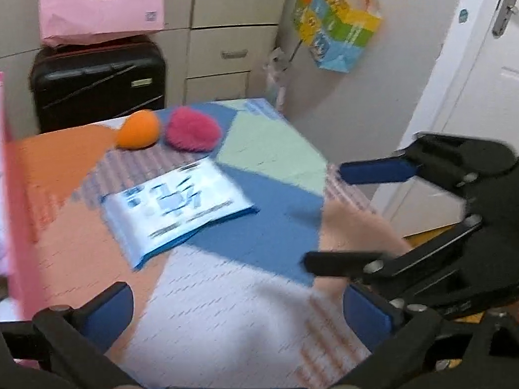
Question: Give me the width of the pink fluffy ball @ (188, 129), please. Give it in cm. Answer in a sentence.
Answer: From the image, the width of the pink fluffy ball @ (188, 129) is estimated at 5.8 centimeters.

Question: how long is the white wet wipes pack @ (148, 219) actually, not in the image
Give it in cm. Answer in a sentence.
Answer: At full length, the white wet wipes pack @ (148, 219) measures close to 12.1 centimeters.

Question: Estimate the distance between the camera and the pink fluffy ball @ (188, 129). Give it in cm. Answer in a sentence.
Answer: By my estimate, the pink fluffy ball @ (188, 129) is 38.6 centimeters from the camera.

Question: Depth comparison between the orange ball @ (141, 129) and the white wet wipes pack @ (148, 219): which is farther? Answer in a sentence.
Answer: Of the orange ball @ (141, 129) and the white wet wipes pack @ (148, 219), the camera is farther from the orange ball.

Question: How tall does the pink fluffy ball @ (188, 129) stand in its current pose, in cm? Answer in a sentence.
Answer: In this pose, the height of the pink fluffy ball @ (188, 129) is 4.0 centimeters.

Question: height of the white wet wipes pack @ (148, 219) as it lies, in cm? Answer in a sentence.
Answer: As it sits, the white wet wipes pack @ (148, 219) is 2.2 centimeters tall.

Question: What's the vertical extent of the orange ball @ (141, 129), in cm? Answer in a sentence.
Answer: In this pose, the height of the orange ball @ (141, 129) is 3.6 centimeters.

